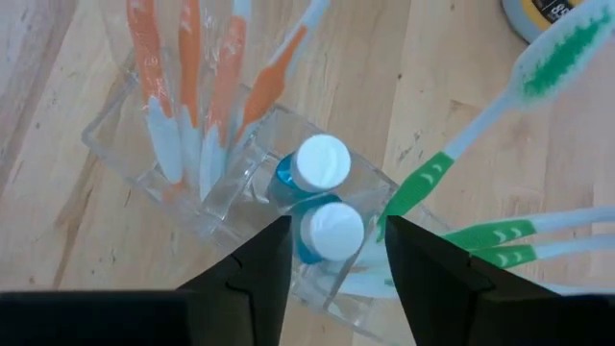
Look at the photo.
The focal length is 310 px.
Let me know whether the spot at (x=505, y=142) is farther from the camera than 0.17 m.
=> yes
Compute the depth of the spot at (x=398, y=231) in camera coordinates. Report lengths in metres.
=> It's roughly 0.092 m from the lens.
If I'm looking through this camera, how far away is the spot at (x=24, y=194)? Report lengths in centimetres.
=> Somewhere near 18.5 cm.
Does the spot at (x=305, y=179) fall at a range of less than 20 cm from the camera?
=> yes
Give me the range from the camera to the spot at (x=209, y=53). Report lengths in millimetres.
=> Approximately 213 mm.
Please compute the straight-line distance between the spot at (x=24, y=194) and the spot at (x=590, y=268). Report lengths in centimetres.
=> Best guess: 40.8 cm.
